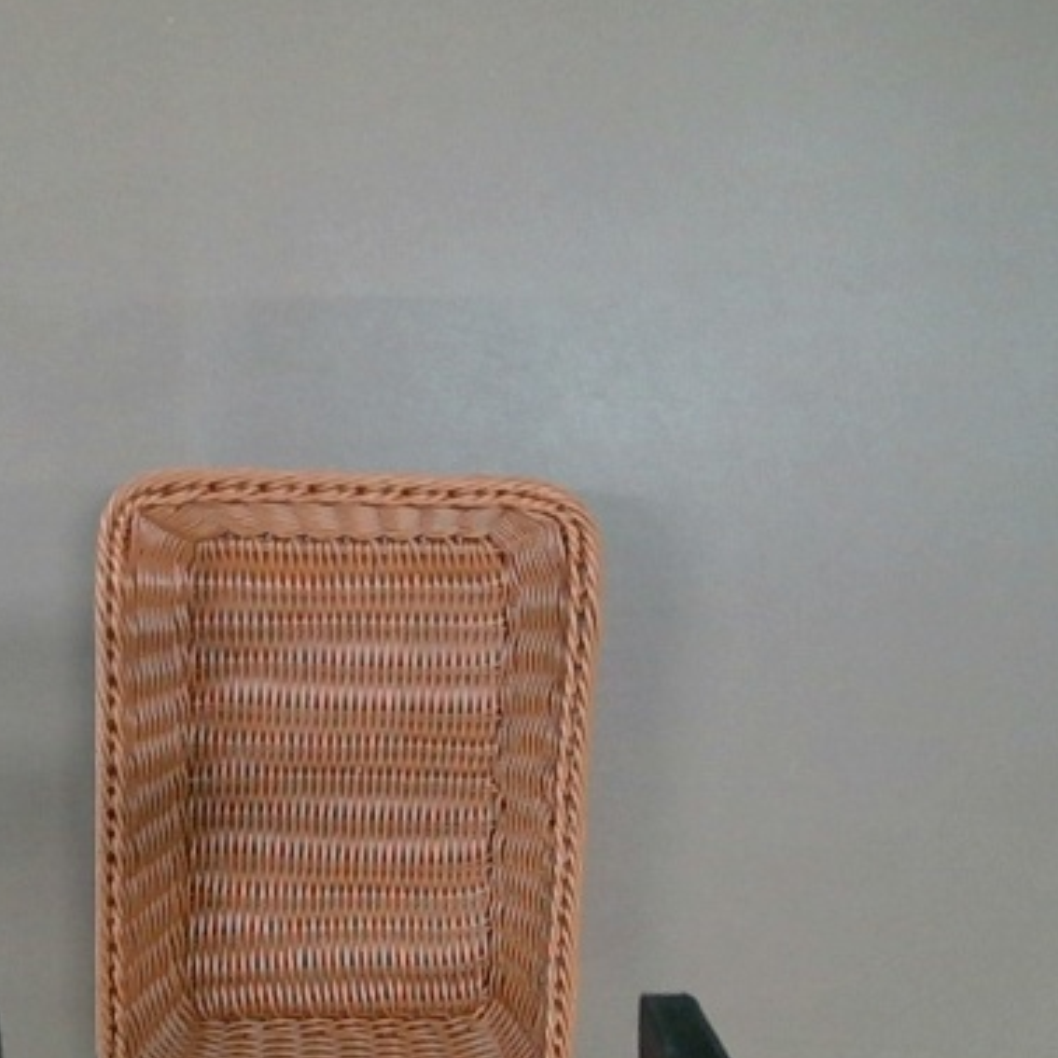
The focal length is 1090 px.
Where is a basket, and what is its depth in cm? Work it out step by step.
Pixel: (345, 801)
Opposite edges: (100, 797), (584, 810)
Apparent size = sqrt((584 - 100)^2 + (810 - 797)^2) = 484 px
Real size: about 23.9 cm
Depth = focal length * real size / apparent size = 1090 * 23.9 / 484 = 53.8 cm
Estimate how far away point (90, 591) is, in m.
0.582
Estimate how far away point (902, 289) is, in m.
0.561
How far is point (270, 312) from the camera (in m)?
0.564
